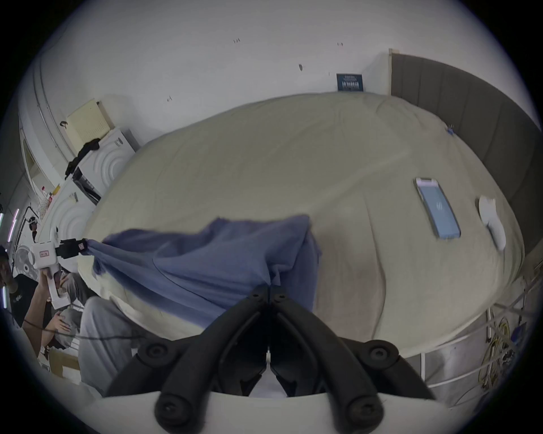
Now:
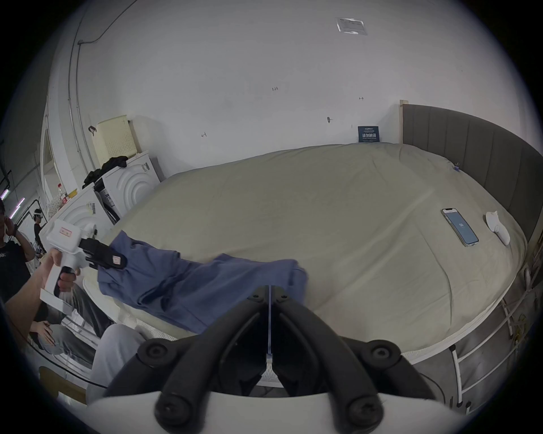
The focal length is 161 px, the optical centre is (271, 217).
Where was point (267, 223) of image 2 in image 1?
[193, 193]
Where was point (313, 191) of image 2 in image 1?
[250, 151]
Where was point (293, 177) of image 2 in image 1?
[240, 135]
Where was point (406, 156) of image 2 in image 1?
[387, 108]
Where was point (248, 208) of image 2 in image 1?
[185, 177]
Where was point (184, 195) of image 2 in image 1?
[147, 166]
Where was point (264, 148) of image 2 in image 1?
[231, 103]
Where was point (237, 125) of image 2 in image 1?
[201, 83]
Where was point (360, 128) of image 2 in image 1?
[339, 76]
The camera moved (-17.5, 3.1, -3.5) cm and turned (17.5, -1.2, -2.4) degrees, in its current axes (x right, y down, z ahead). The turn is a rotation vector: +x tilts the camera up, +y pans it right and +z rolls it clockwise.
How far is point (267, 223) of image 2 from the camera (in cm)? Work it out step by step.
Match in image 1: (193, 193)
Lens distortion: too large to triangulate
Estimated depth ≈ 40.8 cm
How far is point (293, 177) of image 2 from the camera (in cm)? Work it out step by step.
Match in image 1: (240, 135)
Lens distortion: too large to triangulate
Estimated depth ≈ 61.5 cm
